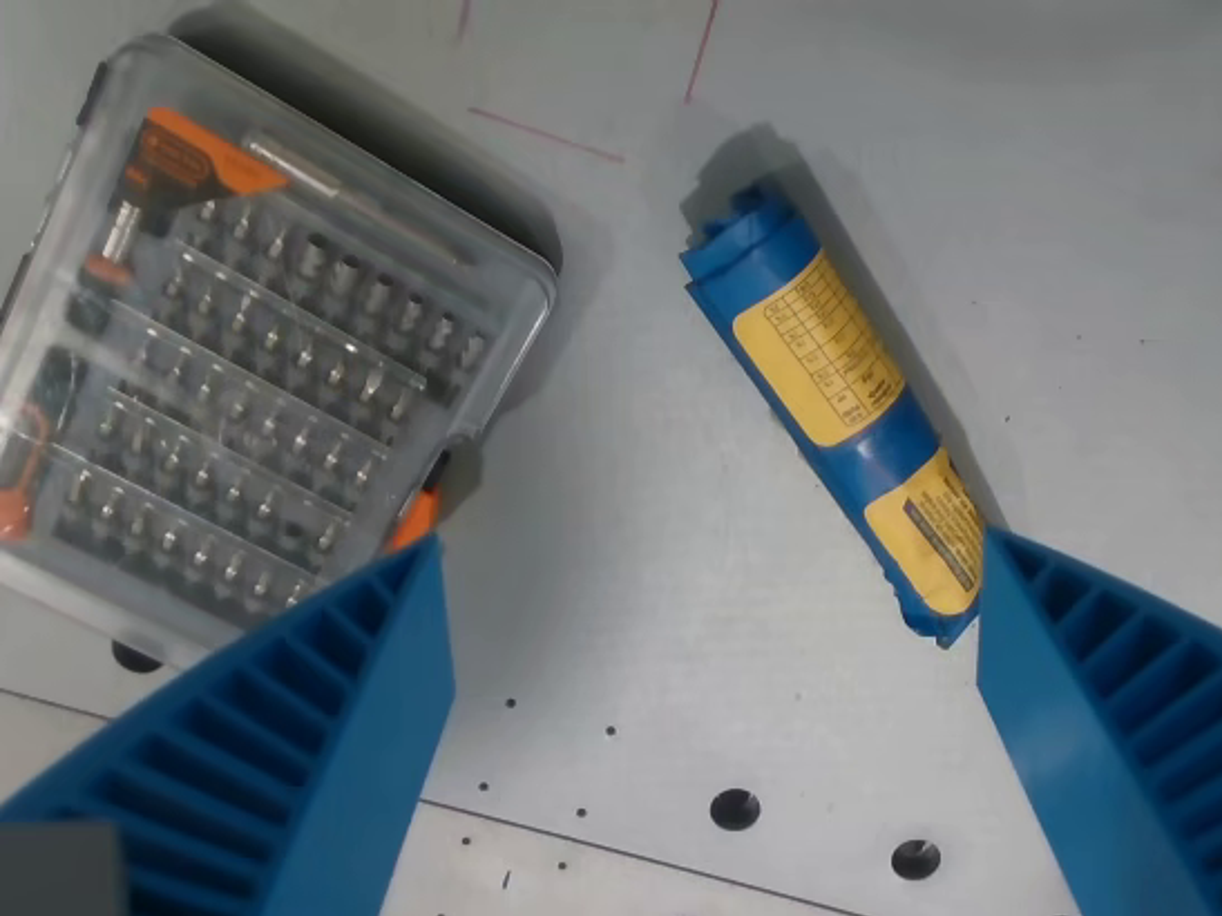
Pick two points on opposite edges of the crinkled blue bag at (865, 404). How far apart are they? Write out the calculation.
Physical size ~ 3.6 cm
Endpoints: (800, 447), (903, 380)
Apparent size = sqrt((903 - 800)**2 + (447 - 380)**2) = 123 px
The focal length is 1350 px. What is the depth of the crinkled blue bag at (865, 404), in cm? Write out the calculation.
Depth = focal length * physical size / apparent size = 1350 * 3.6 / 123 = 39.5 cm
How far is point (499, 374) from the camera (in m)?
0.404
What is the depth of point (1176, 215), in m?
0.398
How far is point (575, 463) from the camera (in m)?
0.430
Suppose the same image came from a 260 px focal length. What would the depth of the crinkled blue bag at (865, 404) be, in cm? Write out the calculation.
Depth = focal length * physical size / apparent size = 260 * 3.6 / 123 = 7.6 cm
